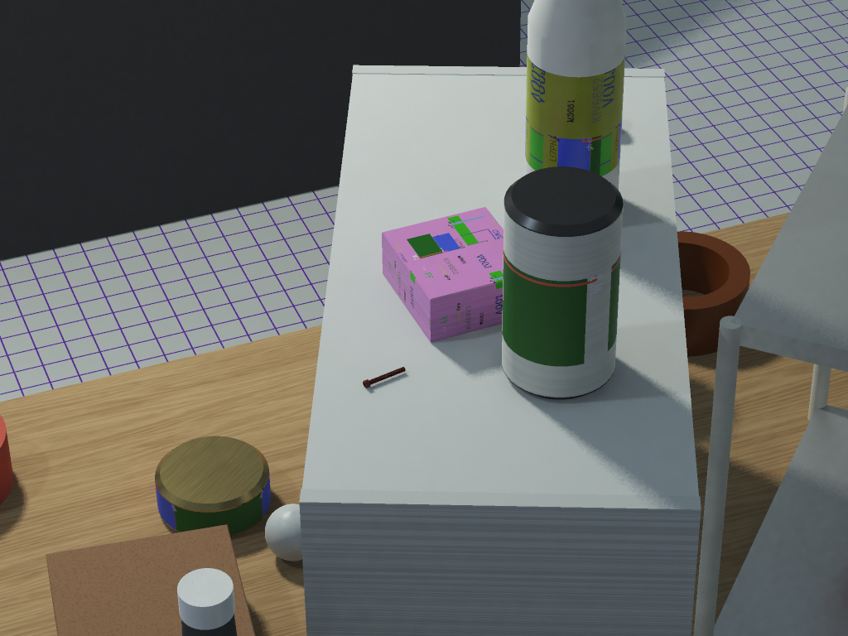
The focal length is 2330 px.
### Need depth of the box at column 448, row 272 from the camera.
1.39 meters.

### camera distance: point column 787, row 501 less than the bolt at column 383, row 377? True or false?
False.

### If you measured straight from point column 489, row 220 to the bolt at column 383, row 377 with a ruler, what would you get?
0.14 meters.

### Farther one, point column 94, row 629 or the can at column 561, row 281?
Point column 94, row 629.

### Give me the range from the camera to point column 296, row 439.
1.81 meters.

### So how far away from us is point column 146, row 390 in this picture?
1.86 meters.

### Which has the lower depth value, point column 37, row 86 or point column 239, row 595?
Point column 239, row 595.

